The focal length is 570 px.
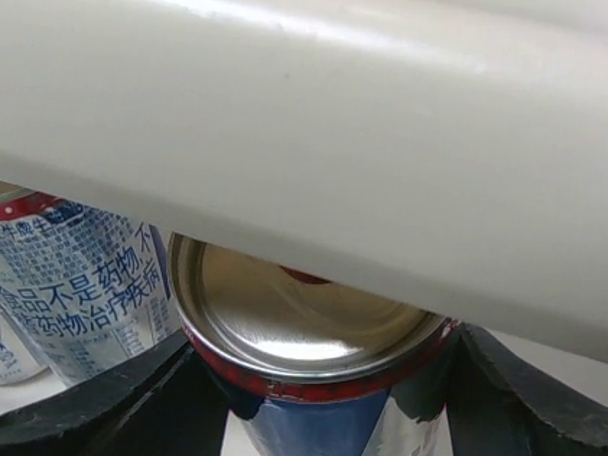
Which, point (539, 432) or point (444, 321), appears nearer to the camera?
point (539, 432)

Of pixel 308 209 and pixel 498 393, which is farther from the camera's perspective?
pixel 498 393

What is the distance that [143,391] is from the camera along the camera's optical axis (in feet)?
0.300

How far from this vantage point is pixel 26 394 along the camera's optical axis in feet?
0.816

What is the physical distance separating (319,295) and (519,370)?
37mm

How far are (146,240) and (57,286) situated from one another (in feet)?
0.101

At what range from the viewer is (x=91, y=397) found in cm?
8.9

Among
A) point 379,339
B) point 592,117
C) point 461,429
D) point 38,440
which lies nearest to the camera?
point 592,117

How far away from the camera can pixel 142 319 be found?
191mm

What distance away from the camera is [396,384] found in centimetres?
9.1

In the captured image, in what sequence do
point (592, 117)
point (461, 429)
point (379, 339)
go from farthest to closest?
point (461, 429) > point (379, 339) > point (592, 117)

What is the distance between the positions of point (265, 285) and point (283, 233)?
0.127 feet

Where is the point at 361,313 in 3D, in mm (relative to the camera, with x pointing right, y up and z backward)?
(9, -14, -91)

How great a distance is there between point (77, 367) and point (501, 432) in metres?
0.152

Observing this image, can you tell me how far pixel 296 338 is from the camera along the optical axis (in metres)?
0.089

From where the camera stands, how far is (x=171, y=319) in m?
0.209

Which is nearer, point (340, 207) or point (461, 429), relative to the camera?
point (340, 207)

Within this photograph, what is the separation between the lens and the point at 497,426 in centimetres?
8.1

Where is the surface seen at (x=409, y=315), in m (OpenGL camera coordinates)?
(0.017, -0.014, -0.089)

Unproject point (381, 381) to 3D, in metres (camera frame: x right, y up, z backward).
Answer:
(0.012, -0.024, -0.089)

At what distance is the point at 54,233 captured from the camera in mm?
150

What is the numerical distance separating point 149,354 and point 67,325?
3.01 inches

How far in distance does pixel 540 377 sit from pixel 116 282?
0.126 m
